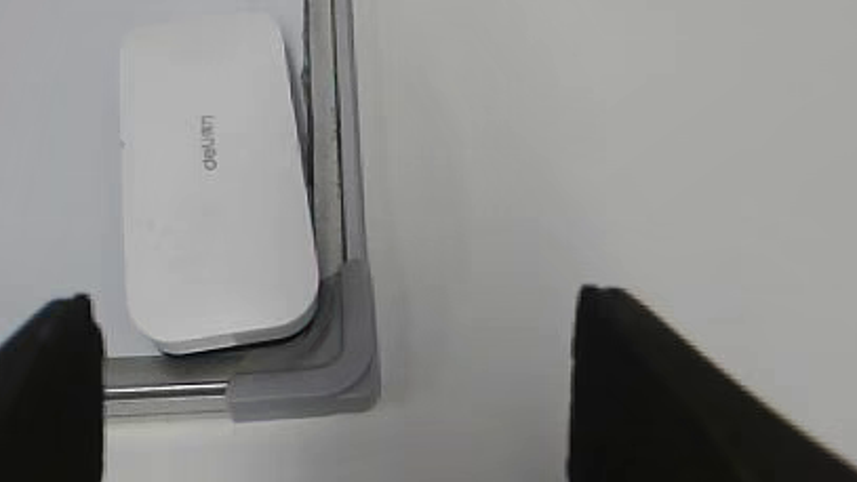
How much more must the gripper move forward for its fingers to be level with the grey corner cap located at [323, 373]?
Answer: 16.9 cm
